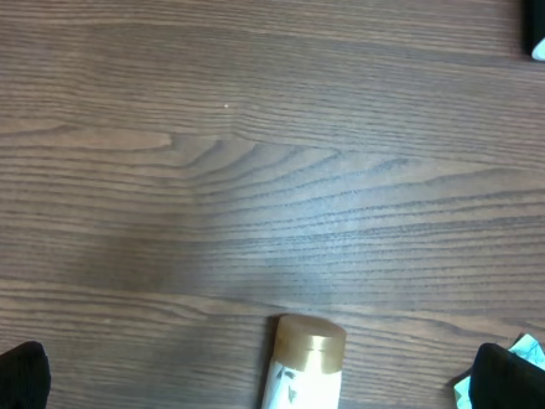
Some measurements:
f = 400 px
* **lateral correction for the gold cap:** Right.
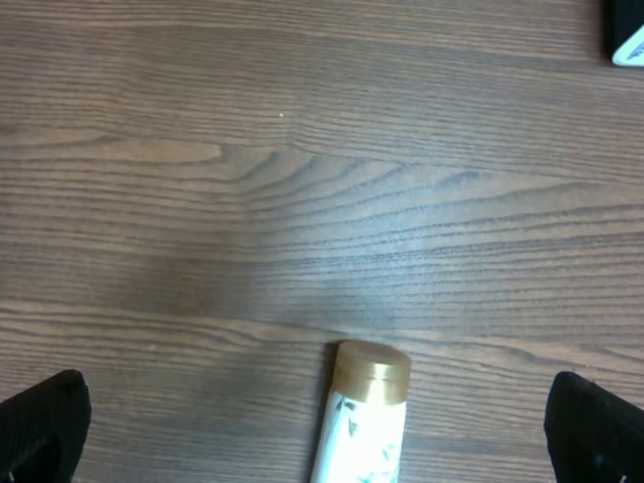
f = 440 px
* **lateral correction for the gold cap:** Right.
